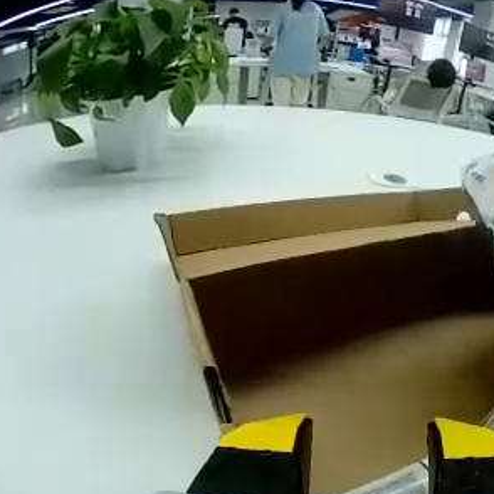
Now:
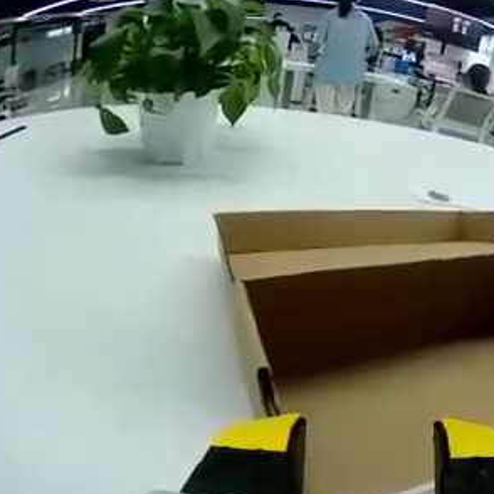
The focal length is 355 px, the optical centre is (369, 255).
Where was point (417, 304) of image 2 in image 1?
[370, 287]
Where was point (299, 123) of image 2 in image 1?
[252, 118]
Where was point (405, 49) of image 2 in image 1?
[360, 37]
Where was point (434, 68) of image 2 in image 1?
[389, 53]
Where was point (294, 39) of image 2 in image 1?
[248, 35]
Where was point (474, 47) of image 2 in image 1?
[429, 30]
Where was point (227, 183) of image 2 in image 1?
[181, 184]
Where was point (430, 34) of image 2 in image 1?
[384, 20]
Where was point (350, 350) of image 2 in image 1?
[306, 339]
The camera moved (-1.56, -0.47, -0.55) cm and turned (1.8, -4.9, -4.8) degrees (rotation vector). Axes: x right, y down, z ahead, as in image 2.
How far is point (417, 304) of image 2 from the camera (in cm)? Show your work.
Same point in image 1: (370, 287)
Lens distortion: small
Corrected for the turn = (370, 287) rotated by (-1.8, 4.9, 4.8) degrees = (397, 300)
Shift in x = 397 - 417 = -20 px
Pixels from centre = 397 - 369 = 28 px
Depth = (focal length * move right - pixels from centre * move ahead) / shift = (355 * (-1.56) - 28 * (-0.55)) / (-20) = (-553.8 - (-15.4)) / (-20) = -538.4 / (-20) = 26.9 cm
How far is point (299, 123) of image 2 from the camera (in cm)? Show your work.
Same point in image 1: (252, 118)
Lens distortion: too large to triangulate
Depth: about 87.7 cm
